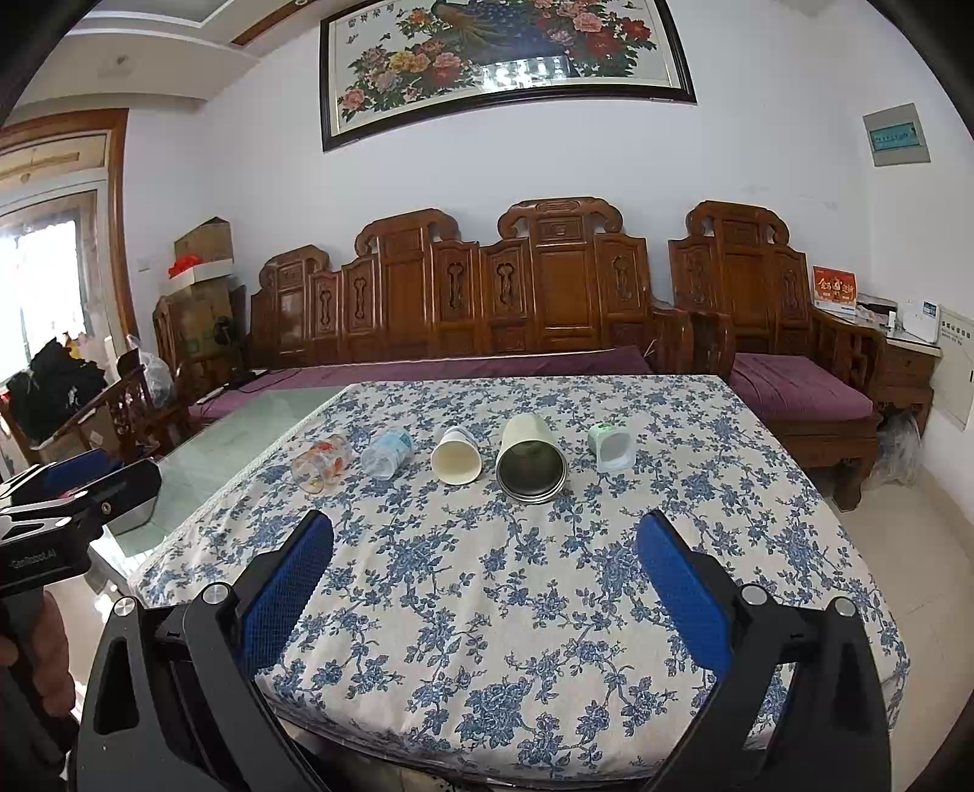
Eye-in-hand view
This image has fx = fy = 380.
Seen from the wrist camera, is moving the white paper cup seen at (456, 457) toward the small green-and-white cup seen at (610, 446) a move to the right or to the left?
right
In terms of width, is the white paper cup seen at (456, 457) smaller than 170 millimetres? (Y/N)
Y
